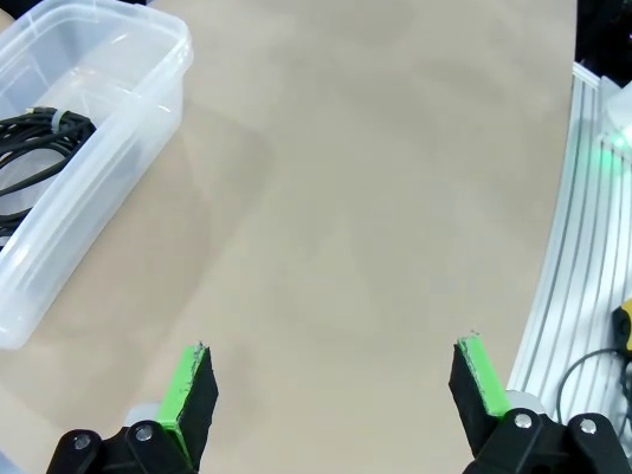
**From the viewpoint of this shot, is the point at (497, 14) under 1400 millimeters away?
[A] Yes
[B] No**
[A]

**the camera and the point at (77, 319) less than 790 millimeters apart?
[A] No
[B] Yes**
[B]

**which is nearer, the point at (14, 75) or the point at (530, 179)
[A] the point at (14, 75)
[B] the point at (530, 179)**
[A]

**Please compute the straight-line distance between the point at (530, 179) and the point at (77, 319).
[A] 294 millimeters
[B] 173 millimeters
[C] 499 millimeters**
[C]

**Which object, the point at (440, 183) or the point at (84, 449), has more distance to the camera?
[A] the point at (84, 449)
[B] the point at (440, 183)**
[B]

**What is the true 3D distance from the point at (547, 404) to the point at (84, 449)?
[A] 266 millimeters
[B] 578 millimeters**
[B]

